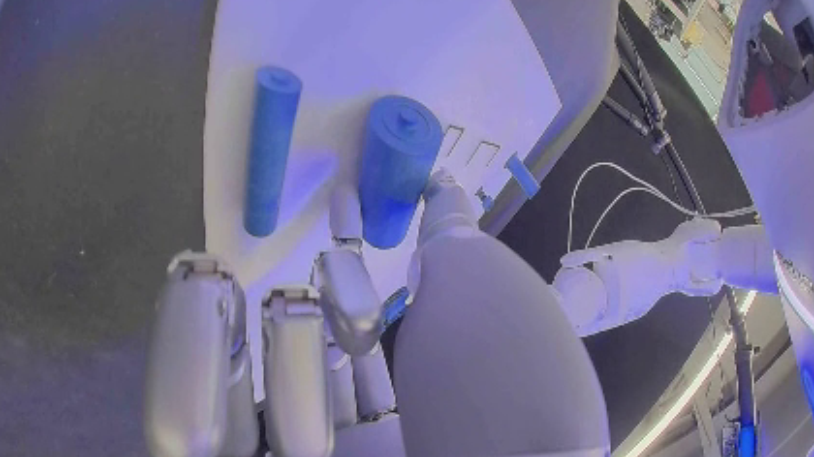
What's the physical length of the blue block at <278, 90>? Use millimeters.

47 mm

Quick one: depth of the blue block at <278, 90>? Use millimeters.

61 mm

